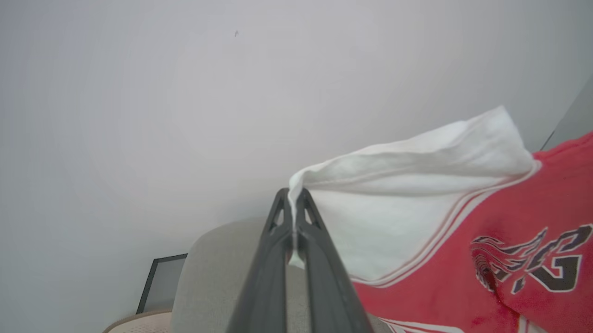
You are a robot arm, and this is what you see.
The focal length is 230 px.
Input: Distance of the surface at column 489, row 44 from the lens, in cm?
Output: 41.2 cm.
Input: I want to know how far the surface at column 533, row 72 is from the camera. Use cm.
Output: 44.6 cm.
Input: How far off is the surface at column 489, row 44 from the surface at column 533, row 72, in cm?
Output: 14.0 cm.
